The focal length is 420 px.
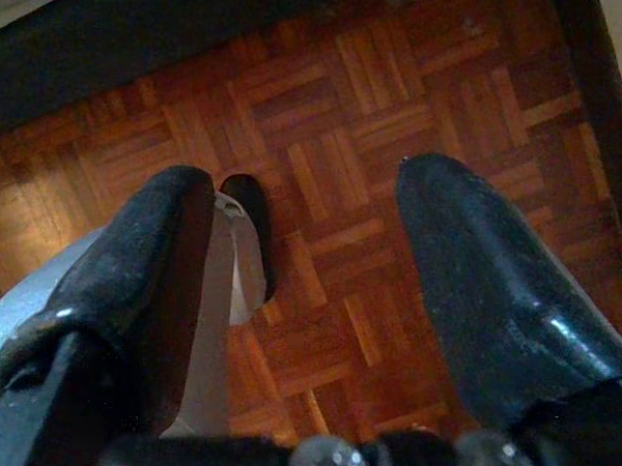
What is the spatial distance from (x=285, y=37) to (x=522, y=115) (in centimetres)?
37.5

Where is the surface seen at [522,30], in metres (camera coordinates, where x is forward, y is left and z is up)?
(0.612, -0.309, 0.296)

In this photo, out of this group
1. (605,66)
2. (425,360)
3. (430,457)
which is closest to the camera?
(430,457)

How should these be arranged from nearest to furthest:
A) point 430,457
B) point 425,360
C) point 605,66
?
1. point 430,457
2. point 605,66
3. point 425,360

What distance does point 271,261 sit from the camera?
2.142ft

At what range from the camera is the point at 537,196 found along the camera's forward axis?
65.8cm

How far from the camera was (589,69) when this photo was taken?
599 mm

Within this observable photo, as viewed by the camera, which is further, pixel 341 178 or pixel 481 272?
pixel 341 178

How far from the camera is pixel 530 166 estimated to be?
2.130ft

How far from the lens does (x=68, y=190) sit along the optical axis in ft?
2.098

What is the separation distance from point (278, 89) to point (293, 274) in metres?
0.285

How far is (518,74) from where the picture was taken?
0.624m

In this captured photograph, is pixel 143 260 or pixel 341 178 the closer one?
pixel 143 260

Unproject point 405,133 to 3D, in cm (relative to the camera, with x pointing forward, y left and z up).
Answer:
(63.3, -14.2, 15.1)

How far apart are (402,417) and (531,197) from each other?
1.375 feet

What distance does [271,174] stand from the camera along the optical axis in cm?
64.0

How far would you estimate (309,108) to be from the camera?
623mm

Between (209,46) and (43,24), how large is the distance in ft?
0.787

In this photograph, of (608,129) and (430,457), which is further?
(608,129)

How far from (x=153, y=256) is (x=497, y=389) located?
5.5cm

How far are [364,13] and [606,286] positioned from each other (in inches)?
22.81

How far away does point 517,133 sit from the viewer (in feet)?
2.098

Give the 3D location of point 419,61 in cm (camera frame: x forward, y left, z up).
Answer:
(61.5, -15.8, 25.3)
